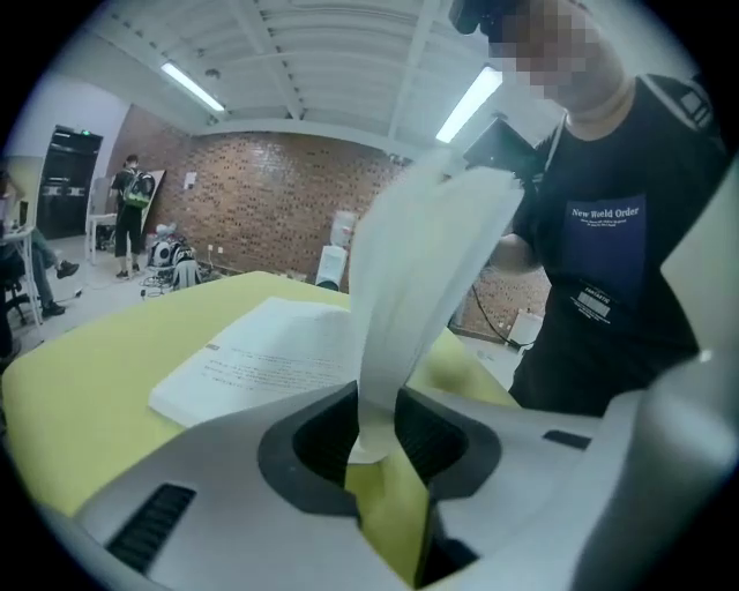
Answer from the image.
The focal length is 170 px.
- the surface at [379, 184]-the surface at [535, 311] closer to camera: the surface at [379, 184]
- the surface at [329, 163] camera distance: 219 centimeters
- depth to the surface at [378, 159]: 221 centimeters
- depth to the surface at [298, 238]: 245 centimeters
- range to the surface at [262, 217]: 233 centimeters
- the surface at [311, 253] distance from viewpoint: 252 centimeters
